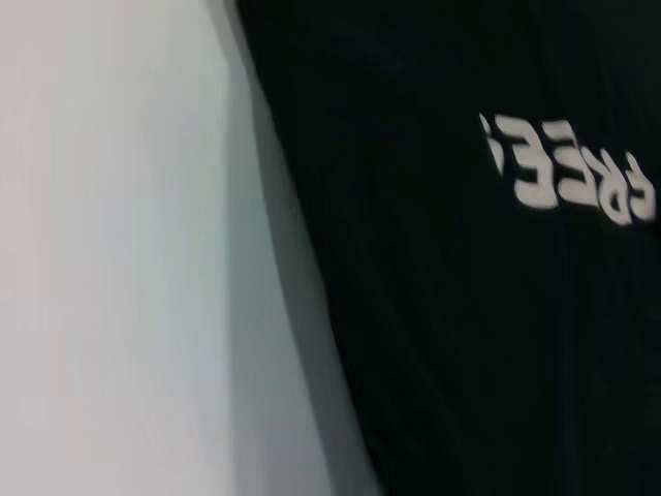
1. Which sits in front relative to the camera, the spot at (367, 160) or the spot at (122, 59)?
The spot at (122, 59) is closer.
2. How far from the camera would you say the spot at (599, 310) is in inches? Round it.
12 inches, roughly.
3. How far from the spot at (599, 310) is the spot at (178, 130) in inches? Round it.
~9 inches
4. What's the range from the camera to the spot at (178, 130) in inches? Round it.
Approximately 8 inches.
5. Which is nearest the camera out of the spot at (96, 459) and the spot at (541, 191)?
The spot at (96, 459) is closest.
6. Determine the distance from the spot at (541, 191) to the spot at (419, 133). [inches] Round it.
approx 3 inches
7. Now find how far the spot at (122, 59) is from the spot at (96, 459). [inches] Round it.
Close to 5 inches.
8. Depth estimate for the spot at (419, 133), please. [inches] Round it.
It's 11 inches away.
